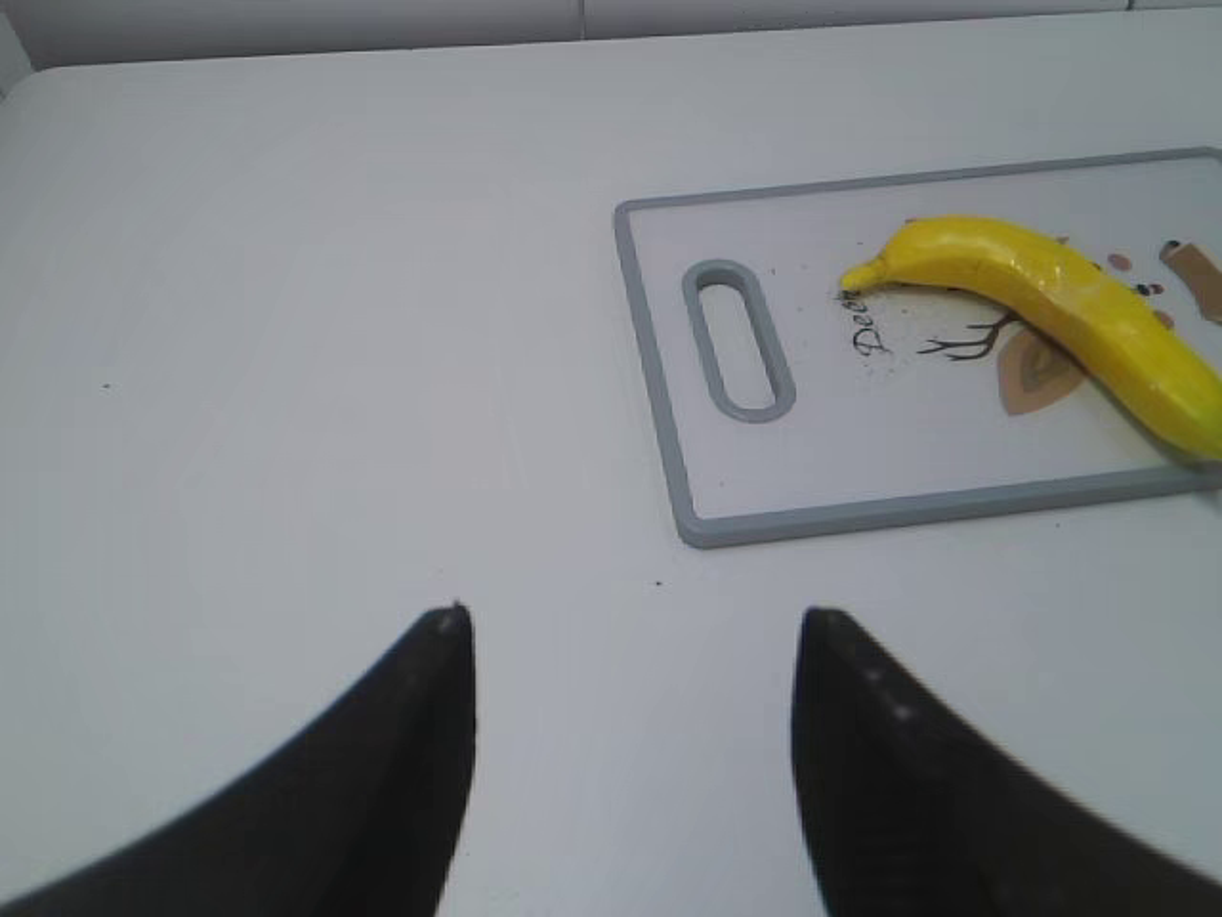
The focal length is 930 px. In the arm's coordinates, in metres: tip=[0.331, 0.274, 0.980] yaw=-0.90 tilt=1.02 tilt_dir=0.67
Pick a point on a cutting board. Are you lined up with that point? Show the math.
Cutting board: at (898, 405)
Going straight down, the gripper lands: below the picture
Error right in the picture: about 0.129 m
Error up in the picture: about 0.231 m
Picture right, in the arm's axes = (cos(yaw), sin(yaw)) = (cos(-0.90), sin(-0.90)) = (0.622, -0.783)
Picture up, in the arm's axes = (-sin(yaw), cos(yaw)) = (0.783, 0.622)
Move = error right * picture right + error up * picture up = 0.129 * (0.622, -0.783) + 0.231 * (0.783, 0.622) = (0.261, 0.043) m
New position = tip + move = (0.331, 0.274) + (0.261, 0.043) = (0.592, 0.317) m
Length of the move = sqrt(0.261^2 + 0.043^2) = 0.265 m
Lined up (within 0.02 m)? 0.265 >= 0.02, so no
